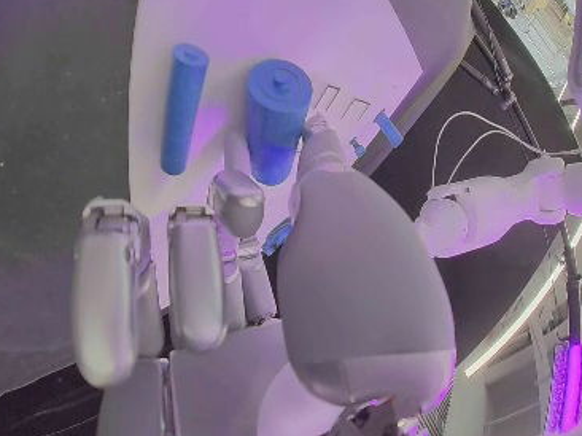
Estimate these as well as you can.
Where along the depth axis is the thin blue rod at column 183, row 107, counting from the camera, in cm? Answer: 7.7 cm
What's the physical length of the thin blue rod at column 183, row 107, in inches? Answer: 1.9 in
